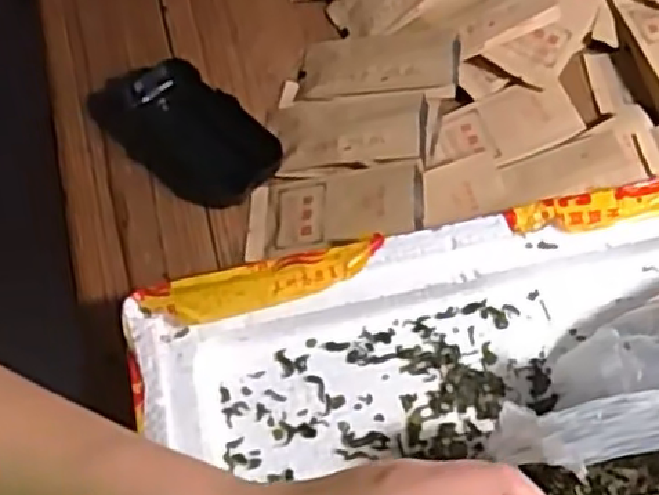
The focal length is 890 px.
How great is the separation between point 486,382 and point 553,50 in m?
0.24

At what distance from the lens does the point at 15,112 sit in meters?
2.35

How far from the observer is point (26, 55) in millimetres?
2198

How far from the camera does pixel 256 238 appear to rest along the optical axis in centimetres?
56.3

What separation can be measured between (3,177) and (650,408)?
7.375ft

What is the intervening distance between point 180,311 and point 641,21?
0.37m

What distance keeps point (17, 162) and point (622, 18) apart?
2.03 m

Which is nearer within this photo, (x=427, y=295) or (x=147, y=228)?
(x=427, y=295)

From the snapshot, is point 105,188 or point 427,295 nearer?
point 427,295

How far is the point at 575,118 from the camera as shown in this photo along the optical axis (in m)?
0.58

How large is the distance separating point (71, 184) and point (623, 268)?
35.1cm

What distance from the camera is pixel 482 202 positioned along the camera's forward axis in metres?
0.54

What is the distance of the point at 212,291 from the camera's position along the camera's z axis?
487 mm

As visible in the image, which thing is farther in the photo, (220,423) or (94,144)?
(94,144)

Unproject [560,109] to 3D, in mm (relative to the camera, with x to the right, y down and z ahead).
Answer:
(155, -92, 581)

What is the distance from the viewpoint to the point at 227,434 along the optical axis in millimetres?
485

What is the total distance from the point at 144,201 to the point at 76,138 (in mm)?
67

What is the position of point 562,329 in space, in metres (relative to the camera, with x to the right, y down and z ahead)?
(0.135, 0.047, 0.505)

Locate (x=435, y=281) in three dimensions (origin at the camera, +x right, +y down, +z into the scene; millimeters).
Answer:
(61, 19, 501)

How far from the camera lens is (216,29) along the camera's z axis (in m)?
0.63

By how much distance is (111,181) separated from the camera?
23.05 inches
